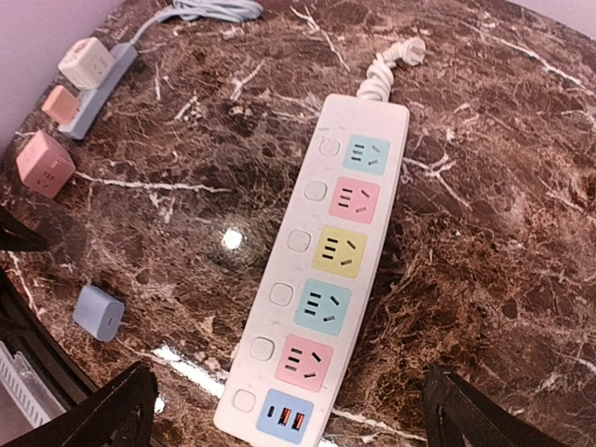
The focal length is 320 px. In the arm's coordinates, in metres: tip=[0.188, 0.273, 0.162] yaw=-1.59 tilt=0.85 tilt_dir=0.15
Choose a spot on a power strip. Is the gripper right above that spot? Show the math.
Power strip: at (304, 318)
Where the gripper would land: (324, 365)
Gap right in the picture ≈ -0.013 m
Gap up in the picture ≈ 0.033 m
Picture right, in the arm's axes = (cos(yaw), sin(yaw)) = (cos(-1.59), sin(-1.59)) = (-0.019, -1.000)
Picture up, in the arm's axes = (-sin(yaw), cos(yaw)) = (1.000, -0.019)
Move = gap right × picture right + gap up × picture up = -0.013 × (-0.019, -1.000) + 0.033 × (1.000, -0.019) = (0.033, 0.012) m
Goal = tip + move = (0.188, 0.273) + (0.033, 0.012) = (0.221, 0.285) m
Length of the move = √(0.033² + 0.012²) = 0.035 m
Lined up (within 0.02 m)? 0.035 ≥ 0.02, so no
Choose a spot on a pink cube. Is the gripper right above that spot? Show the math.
Pink cube: at (44, 163)
Where the gripper would land: (324, 365)
Gap right in the picture ≈ -0.333 m
Gap up in the picture ≈ 0.205 m
Picture right, in the arm's axes = (cos(yaw), sin(yaw)) = (cos(-1.59), sin(-1.59)) = (-0.019, -1.000)
Picture up, in the arm's axes = (-sin(yaw), cos(yaw)) = (1.000, -0.019)
Move = gap right × picture right + gap up × picture up = -0.333 × (-0.019, -1.000) + 0.205 × (1.000, -0.019) = (0.211, 0.329) m
Goal = tip + move = (0.188, 0.273) + (0.211, 0.329) = (0.399, 0.602) m
Length of the move = √(0.211² + 0.329²) = 0.391 m
Lined up (within 0.02 m)? 0.391 ≥ 0.02, so no
